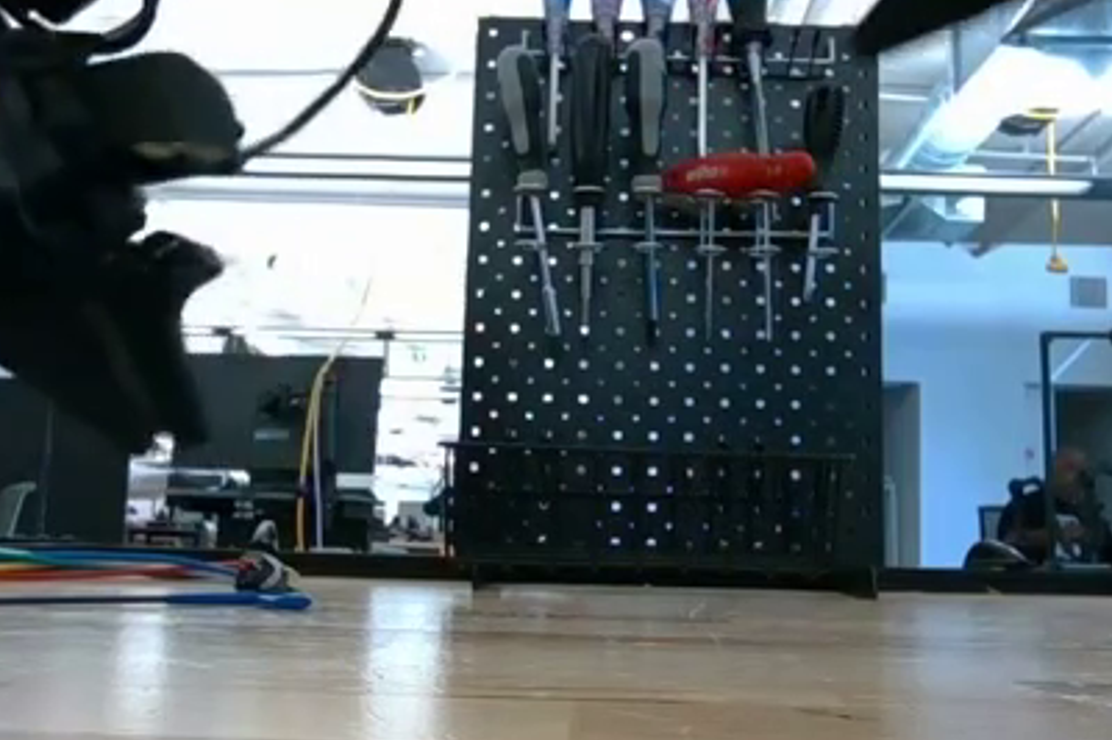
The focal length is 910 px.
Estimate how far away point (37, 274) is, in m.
0.303
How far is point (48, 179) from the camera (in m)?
0.314
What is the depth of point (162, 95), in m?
0.316
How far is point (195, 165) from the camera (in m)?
0.355
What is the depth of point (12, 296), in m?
0.308
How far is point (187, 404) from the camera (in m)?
0.365
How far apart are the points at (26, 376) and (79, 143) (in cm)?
8.4
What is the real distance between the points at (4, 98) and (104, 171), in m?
0.037
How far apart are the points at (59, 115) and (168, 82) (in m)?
0.039
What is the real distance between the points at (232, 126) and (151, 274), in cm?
6.9
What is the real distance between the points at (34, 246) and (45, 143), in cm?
4.7
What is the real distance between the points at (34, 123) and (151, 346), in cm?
9.0
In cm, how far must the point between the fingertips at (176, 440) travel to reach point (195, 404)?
2.3
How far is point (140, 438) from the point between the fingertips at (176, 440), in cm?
2.3
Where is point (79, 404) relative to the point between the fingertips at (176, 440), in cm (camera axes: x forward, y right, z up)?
-2.9, -2.1, 1.2
